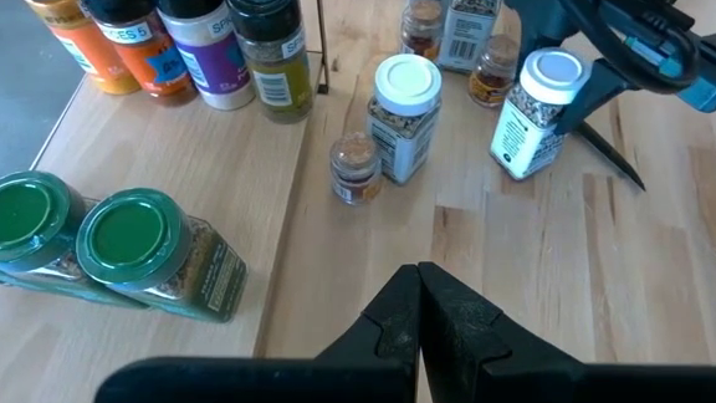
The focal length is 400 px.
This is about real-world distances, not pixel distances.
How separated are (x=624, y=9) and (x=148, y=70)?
305mm

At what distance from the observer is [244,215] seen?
0.963ft

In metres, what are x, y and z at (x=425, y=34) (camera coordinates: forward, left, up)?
(0.375, -0.063, 0.155)

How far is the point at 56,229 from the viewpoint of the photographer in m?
0.177

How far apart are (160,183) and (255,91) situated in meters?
0.098

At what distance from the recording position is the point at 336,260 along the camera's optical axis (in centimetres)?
32.5

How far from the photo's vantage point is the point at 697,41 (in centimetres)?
19.8

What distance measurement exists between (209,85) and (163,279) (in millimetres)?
177

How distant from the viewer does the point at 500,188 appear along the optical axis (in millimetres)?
352

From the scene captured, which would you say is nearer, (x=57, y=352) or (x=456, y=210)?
(x=57, y=352)

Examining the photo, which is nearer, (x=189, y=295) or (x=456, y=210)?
(x=189, y=295)

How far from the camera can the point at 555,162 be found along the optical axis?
1.190 ft

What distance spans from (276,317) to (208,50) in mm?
196

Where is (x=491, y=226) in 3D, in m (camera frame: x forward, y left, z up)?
(0.336, -0.113, -0.022)

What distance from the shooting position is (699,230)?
0.332 m

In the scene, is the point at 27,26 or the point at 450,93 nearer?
the point at 450,93

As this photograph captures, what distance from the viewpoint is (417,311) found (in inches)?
2.94

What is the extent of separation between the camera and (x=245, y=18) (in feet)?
0.790

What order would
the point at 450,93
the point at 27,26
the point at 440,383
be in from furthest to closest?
the point at 27,26 → the point at 450,93 → the point at 440,383

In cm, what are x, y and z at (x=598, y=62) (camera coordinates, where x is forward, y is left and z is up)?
(23.3, -14.3, 8.2)

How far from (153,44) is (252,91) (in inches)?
2.93

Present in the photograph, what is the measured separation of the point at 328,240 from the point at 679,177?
1.066 ft

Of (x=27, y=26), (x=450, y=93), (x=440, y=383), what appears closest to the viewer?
(x=440, y=383)
